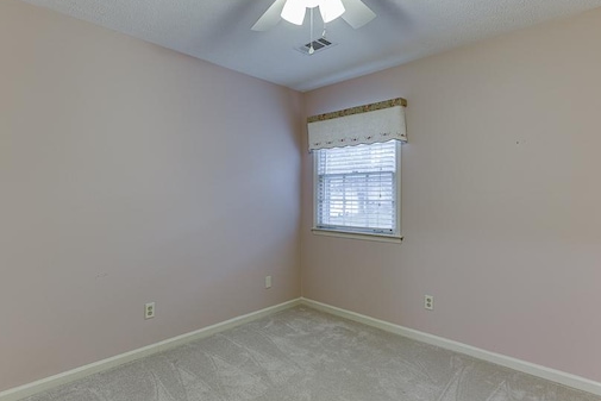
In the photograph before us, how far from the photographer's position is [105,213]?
2439 millimetres

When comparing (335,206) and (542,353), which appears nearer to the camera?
(542,353)

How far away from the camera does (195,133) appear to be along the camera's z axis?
297 centimetres

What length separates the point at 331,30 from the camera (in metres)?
2.51

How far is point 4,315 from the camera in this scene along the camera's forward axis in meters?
2.00

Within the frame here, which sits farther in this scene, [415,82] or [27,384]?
[415,82]

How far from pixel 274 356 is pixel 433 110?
7.79 feet

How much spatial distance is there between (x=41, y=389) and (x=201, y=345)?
108 centimetres

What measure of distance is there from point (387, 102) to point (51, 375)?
10.6 feet

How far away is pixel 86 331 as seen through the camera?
2344 millimetres

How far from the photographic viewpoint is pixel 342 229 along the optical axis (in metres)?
3.62

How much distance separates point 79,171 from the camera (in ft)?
7.57

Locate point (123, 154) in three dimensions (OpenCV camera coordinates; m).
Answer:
(-1.32, -0.35, 2.53)

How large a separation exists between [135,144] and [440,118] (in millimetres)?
2450

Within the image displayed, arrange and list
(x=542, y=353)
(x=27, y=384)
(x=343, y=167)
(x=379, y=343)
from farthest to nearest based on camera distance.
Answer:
1. (x=343, y=167)
2. (x=379, y=343)
3. (x=542, y=353)
4. (x=27, y=384)

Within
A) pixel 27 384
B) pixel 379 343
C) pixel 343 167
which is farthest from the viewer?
pixel 343 167

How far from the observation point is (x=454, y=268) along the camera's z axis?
286 cm

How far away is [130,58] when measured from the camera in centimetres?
255

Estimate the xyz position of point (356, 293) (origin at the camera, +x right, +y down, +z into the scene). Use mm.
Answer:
(545, 913, 3470)

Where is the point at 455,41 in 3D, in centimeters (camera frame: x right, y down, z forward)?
(117, -121, 268)

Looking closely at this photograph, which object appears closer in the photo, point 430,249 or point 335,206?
point 430,249

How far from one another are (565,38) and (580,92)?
375 millimetres

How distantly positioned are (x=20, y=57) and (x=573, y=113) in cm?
352
